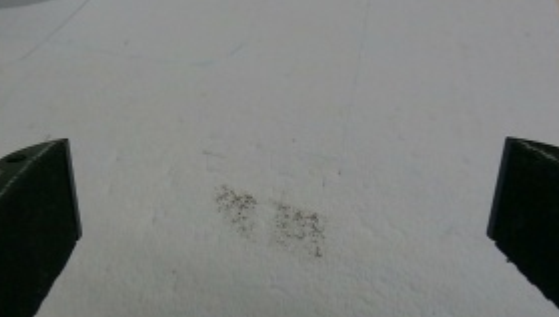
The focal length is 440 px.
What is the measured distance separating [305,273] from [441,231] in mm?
62

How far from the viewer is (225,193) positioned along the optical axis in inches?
7.81

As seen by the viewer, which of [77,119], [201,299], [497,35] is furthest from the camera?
[497,35]

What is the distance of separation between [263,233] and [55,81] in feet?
0.52

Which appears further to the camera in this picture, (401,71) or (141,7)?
(141,7)

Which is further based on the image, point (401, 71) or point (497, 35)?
point (497, 35)

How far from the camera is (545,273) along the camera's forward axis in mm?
88

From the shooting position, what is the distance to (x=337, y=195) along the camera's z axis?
20.1 centimetres

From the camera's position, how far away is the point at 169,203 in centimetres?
19.3

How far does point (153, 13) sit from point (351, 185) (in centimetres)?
18.8

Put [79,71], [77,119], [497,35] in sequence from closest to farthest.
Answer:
[77,119], [79,71], [497,35]

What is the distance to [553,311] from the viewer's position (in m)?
0.17

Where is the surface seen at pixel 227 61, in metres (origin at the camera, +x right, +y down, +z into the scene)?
(-0.032, -0.059, 0.261)

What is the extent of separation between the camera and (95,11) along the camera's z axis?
29.4 cm

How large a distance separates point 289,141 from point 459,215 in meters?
0.08

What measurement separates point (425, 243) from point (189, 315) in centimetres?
10.0

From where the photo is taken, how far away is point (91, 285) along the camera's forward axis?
16.7 cm

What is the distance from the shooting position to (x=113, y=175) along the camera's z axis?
0.20 meters

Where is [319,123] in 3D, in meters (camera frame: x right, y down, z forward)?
(0.020, -0.019, 0.230)

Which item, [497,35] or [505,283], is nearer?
[505,283]

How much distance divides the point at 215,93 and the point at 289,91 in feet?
0.14

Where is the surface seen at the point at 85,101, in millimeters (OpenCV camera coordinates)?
(-109, -32, 234)

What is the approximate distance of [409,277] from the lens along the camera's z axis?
0.18m
